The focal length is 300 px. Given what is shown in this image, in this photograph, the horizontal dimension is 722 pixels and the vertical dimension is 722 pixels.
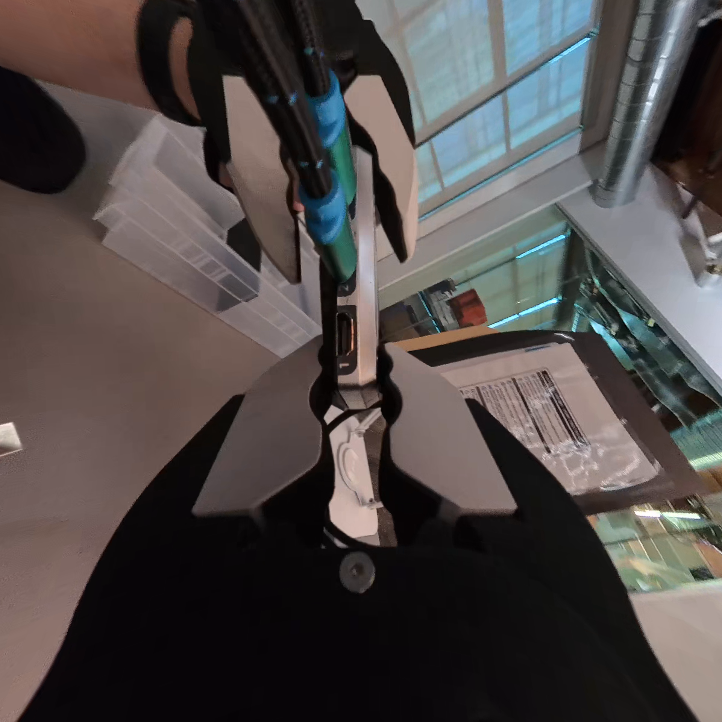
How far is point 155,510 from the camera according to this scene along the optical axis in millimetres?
63

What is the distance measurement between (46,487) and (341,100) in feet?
0.909

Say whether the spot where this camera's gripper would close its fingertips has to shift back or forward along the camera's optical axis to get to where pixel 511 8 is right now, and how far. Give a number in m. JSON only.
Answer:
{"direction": "forward", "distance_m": 2.000}

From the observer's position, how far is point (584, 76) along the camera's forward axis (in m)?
2.577

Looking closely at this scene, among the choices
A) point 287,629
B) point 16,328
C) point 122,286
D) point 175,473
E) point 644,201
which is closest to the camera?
point 287,629

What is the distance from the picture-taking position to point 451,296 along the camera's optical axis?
4122mm

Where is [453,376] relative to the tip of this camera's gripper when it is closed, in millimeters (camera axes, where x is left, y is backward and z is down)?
(-152, -349, 32)

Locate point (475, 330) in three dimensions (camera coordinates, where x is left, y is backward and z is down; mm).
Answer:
(-203, -535, -53)

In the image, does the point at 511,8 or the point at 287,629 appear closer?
the point at 287,629

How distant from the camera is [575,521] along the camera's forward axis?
0.061 meters

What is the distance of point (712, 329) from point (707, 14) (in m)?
1.946

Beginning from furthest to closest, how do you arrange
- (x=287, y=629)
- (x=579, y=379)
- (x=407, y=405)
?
1. (x=579, y=379)
2. (x=407, y=405)
3. (x=287, y=629)

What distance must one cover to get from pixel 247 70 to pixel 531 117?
3.830 metres

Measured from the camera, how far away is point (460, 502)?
0.212 feet

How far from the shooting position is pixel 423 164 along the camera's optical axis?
9.631 feet

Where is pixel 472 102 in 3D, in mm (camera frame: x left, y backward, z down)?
(-950, -2582, -2204)

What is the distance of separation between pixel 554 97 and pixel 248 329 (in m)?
3.697

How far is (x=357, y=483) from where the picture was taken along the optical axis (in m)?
0.553

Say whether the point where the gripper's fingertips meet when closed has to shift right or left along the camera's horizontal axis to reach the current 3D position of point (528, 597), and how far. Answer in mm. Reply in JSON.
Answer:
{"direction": "right", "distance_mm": 27}

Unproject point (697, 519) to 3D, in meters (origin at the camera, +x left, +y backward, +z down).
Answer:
(-3.477, -3.127, 1.632)

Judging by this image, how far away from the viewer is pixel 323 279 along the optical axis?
0.105 metres

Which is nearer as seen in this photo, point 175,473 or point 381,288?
point 175,473

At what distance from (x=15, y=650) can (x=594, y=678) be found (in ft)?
0.899

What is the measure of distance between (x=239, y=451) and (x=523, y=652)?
0.215ft

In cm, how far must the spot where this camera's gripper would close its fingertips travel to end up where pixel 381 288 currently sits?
348.7

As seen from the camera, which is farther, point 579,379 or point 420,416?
point 579,379

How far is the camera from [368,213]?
111 millimetres
